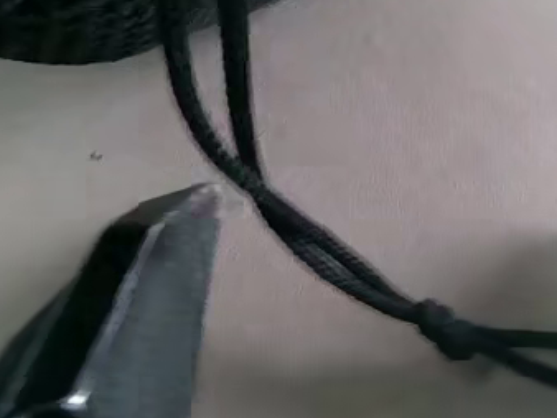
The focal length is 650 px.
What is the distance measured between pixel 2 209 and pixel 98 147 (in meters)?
0.020

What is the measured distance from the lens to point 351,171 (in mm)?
116

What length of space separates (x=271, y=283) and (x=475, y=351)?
0.033m

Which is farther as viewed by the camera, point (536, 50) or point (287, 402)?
point (536, 50)

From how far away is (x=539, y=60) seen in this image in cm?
13.3

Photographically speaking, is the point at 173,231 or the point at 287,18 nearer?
the point at 173,231

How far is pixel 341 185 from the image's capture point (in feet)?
0.374

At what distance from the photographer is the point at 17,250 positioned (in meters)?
0.115

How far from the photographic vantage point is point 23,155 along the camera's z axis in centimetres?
12.8

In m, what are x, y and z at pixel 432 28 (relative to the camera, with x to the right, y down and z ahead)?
(0.035, -0.041, 0.142)

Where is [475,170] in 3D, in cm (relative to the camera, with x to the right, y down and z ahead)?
(3.6, -0.7, 11.6)

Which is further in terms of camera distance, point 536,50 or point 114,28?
point 536,50

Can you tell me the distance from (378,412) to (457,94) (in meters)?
0.066

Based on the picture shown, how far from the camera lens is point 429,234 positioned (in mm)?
107

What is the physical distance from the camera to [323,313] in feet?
0.336

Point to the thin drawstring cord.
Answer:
(318, 239)

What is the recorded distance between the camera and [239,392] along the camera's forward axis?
9.5 cm

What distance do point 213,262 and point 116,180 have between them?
0.106 feet
